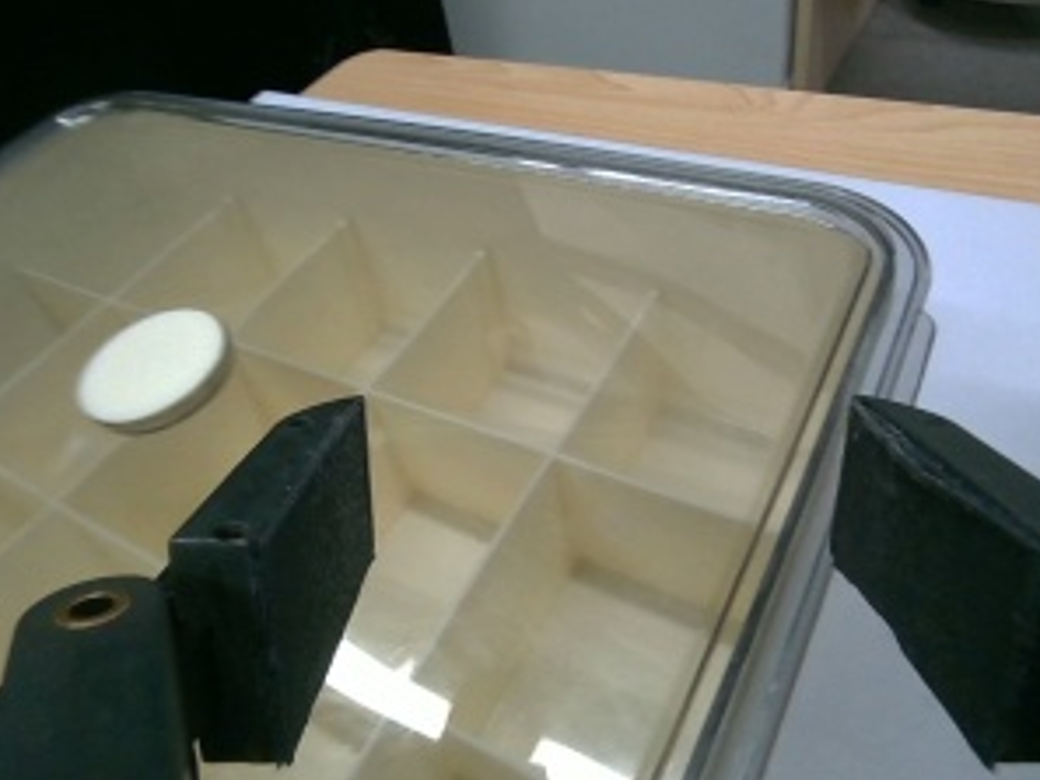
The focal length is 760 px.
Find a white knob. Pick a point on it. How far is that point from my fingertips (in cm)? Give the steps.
Where the fingertips would meet: at (600, 456), depth ≈ 11.2 cm
White knob: at (155, 369), depth ≈ 17.2 cm
Forward = object depth - fingertip depth = 17.2 - 11.2 = 6.0 cm
Right of the fingertips ≈ -9.6 cm
Down from the fingertips ≈ -1.5 cm
Distance = √(forward² + right² + down²) = √(6.0² + (-9.6)² + (-1.5)²) = 11.4 cm
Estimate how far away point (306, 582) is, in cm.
7.7
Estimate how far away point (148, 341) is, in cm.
17.9
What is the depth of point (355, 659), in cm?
20.1
